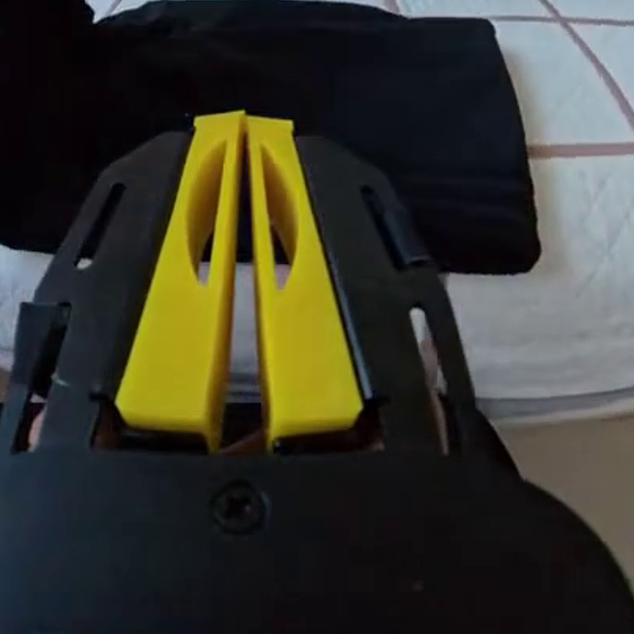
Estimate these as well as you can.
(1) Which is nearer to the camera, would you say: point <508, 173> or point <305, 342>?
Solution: point <305, 342>
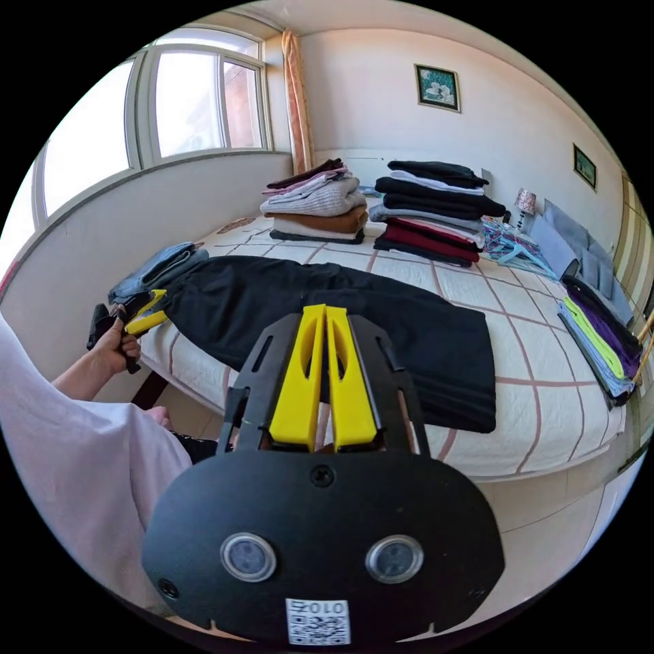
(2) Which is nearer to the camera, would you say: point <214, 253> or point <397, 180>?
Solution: point <397, 180>
